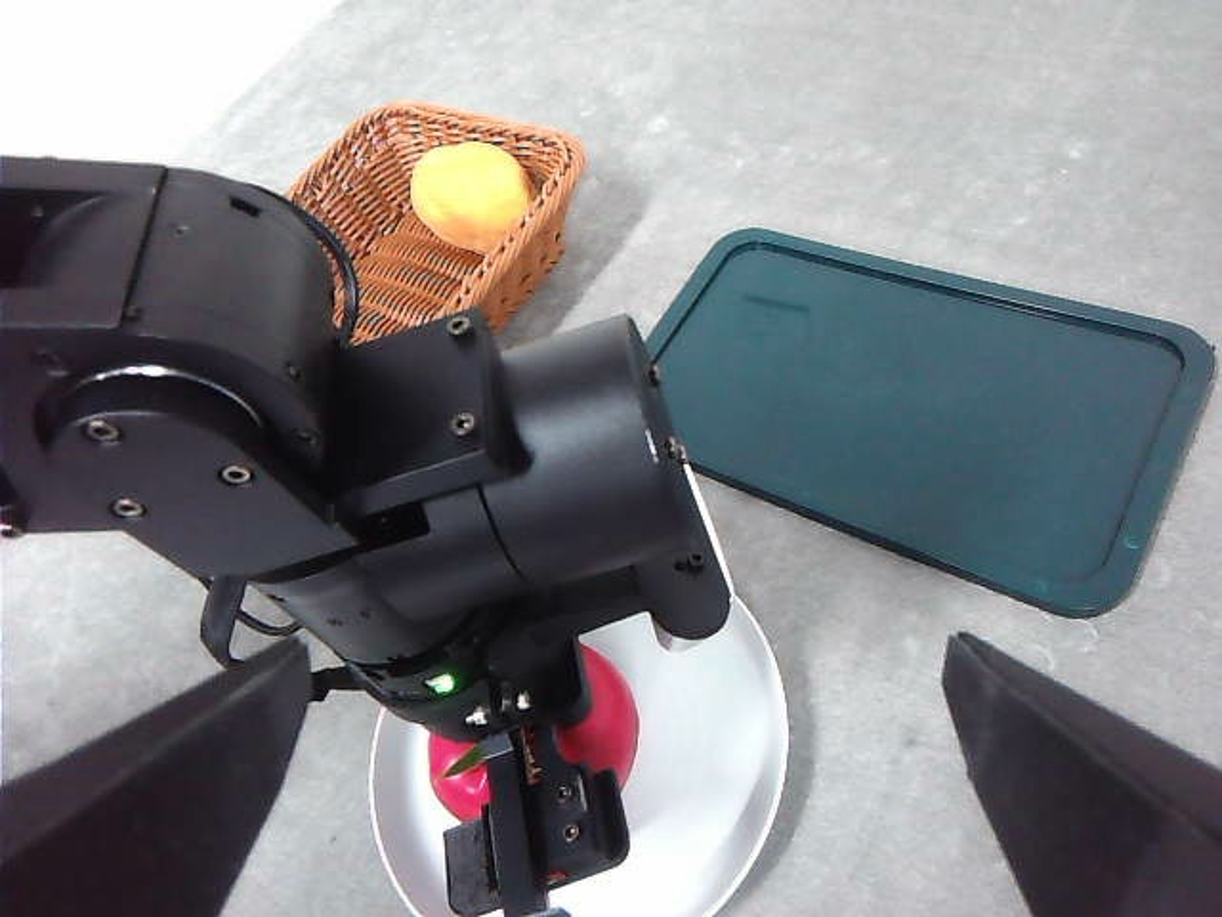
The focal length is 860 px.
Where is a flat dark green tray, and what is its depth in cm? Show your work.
Location: (936, 411)
Edge pixels: (672, 302), (1171, 489)
Size in the image = √((1171 − 672)² + (489 − 302)²) = 533 px
True size ≈ 26.8 cm
Distance from the camera = focal length × true size / size in the image = 860 × 26.8 / 533 = 43.2 cm
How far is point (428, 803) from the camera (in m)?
0.378
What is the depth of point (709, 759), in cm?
36.1
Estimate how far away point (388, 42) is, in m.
0.779
